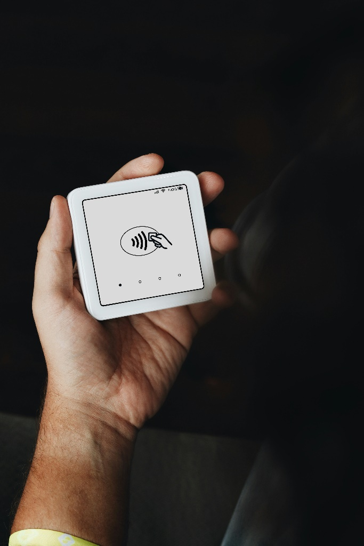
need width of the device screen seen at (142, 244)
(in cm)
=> 7.1
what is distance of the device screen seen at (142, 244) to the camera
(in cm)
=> 46.8
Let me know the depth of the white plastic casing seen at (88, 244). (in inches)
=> 18.3
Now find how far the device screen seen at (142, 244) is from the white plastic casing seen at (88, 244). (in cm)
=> 3.4
